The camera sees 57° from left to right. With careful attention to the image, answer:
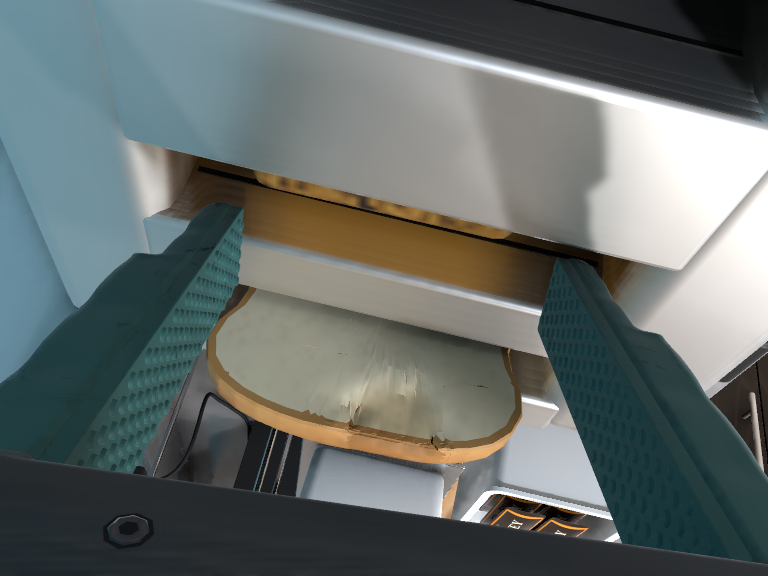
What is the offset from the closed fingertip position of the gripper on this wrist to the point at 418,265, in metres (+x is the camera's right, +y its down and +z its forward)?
(0.008, -0.002, 0.019)

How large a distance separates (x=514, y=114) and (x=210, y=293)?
8.3 cm

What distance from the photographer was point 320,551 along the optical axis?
71 mm

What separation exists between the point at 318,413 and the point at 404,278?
53 millimetres

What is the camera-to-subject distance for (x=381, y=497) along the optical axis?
2.065ft

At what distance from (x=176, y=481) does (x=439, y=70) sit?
0.361ft

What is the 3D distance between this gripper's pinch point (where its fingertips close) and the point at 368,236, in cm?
2.6

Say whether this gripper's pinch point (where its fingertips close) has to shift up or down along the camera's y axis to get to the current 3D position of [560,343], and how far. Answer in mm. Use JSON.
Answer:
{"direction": "down", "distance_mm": 20}

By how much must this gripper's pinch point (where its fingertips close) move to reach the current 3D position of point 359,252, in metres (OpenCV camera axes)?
(-0.011, -0.006, 0.018)

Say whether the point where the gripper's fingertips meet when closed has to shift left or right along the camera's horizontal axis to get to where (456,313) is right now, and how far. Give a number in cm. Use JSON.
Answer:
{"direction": "right", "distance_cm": 2.1}

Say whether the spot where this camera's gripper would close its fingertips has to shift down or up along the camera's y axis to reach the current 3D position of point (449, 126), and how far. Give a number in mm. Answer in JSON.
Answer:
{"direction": "up", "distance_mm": 33}

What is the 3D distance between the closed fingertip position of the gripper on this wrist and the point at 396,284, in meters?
0.019

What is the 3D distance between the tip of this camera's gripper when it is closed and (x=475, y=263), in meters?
0.035

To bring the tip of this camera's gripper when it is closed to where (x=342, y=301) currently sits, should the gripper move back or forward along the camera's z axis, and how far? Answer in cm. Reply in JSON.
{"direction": "forward", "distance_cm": 3.3}

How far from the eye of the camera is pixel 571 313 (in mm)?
183

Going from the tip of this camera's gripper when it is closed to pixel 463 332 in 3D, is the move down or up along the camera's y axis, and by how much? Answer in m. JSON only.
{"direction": "down", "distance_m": 0.020}

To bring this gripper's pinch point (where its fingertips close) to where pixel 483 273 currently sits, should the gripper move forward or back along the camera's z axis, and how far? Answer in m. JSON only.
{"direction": "forward", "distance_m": 0.021}

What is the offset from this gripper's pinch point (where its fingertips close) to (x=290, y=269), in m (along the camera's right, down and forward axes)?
(-0.034, -0.001, 0.023)

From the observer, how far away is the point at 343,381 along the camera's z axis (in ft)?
0.786

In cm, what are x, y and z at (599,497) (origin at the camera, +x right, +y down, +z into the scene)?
(19.8, 19.3, 65.4)
